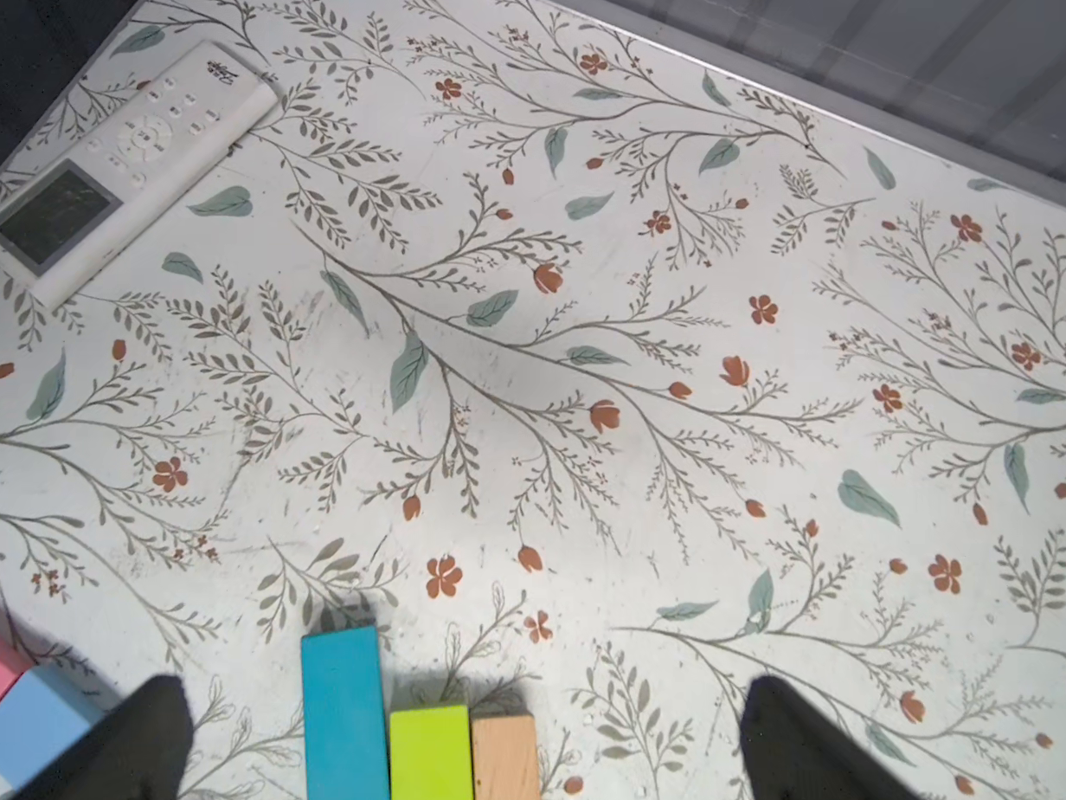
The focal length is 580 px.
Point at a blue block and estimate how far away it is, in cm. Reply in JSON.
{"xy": [344, 737], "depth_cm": 21.9}
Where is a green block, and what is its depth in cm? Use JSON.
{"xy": [431, 758], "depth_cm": 22.0}
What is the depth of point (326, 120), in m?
0.329
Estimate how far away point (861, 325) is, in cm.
31.3
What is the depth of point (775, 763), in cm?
8.5
